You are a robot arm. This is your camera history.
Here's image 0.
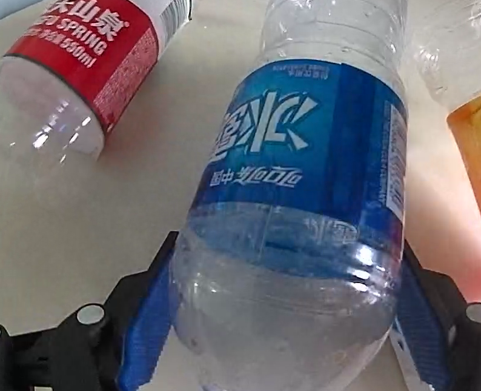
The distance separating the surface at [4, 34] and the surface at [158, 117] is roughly 141 millimeters.
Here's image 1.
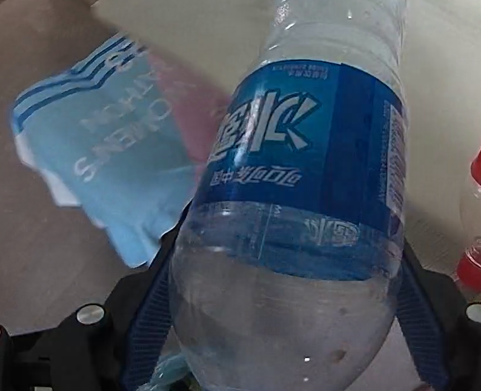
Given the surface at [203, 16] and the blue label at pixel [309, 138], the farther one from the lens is the surface at [203, 16].
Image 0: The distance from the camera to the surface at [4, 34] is 202 millimeters.
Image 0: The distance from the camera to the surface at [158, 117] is 183 millimeters.
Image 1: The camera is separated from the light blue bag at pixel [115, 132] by 616 millimeters.
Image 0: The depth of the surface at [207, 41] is 207 millimeters.
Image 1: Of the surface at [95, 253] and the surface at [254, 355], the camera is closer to the surface at [254, 355].
